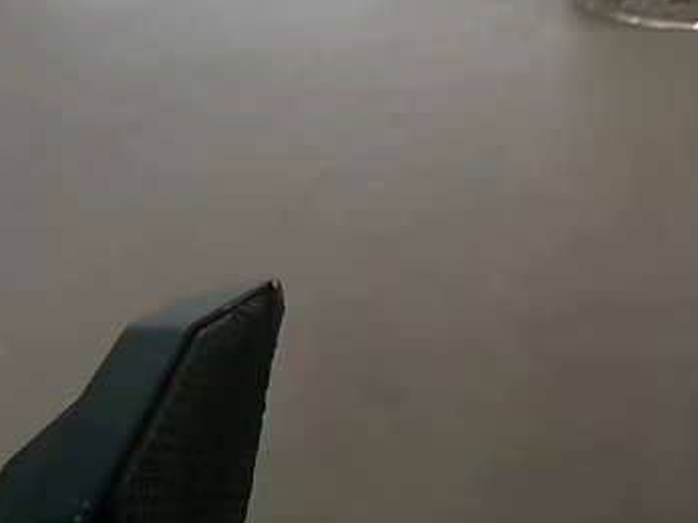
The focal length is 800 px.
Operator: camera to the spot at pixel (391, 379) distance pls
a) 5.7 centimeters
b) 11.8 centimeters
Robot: b)
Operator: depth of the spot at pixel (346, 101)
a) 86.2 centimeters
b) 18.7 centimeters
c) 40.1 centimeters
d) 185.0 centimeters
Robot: b)
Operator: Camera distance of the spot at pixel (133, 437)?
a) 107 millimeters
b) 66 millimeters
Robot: b)
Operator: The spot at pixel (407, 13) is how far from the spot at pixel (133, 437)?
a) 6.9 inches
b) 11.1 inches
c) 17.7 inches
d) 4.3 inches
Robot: a)
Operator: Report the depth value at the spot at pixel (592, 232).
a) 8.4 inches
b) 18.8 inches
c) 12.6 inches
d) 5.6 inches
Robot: d)
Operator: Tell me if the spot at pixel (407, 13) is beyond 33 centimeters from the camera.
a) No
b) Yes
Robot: a)
